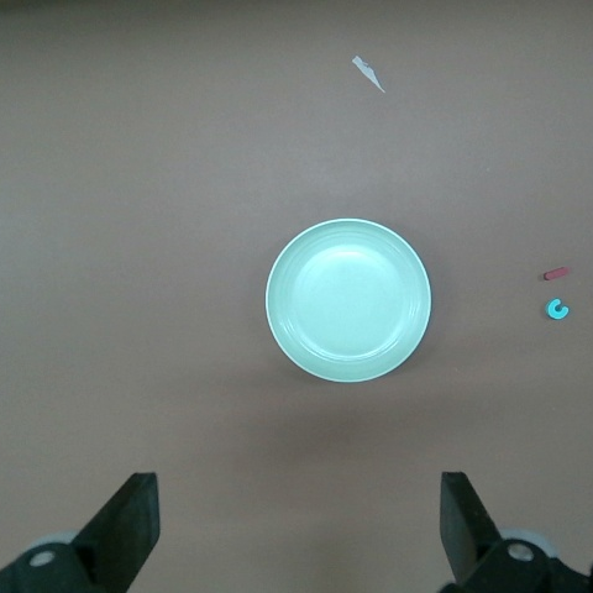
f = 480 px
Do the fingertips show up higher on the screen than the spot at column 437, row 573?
Yes.
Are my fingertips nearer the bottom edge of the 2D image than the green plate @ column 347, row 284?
Yes.
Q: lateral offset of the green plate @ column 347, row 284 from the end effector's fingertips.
Roughly 0.030 m right.
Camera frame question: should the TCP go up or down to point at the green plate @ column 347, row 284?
Move up in the image.
